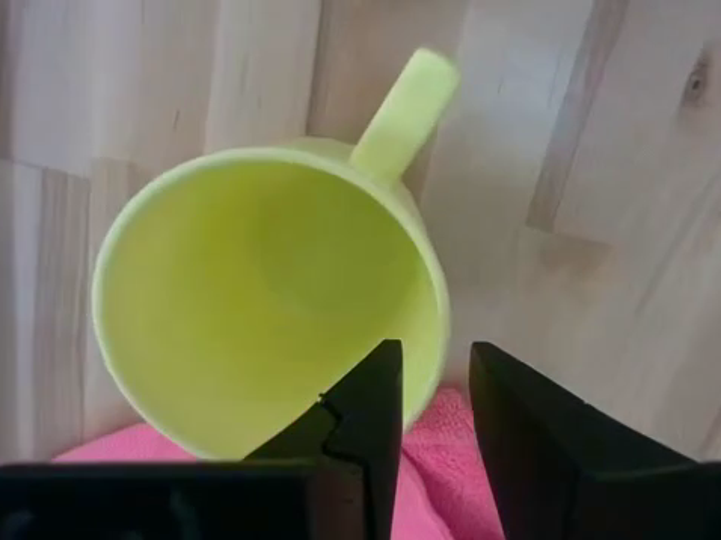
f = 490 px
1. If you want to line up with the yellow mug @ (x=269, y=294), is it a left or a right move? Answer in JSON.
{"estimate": "left"}
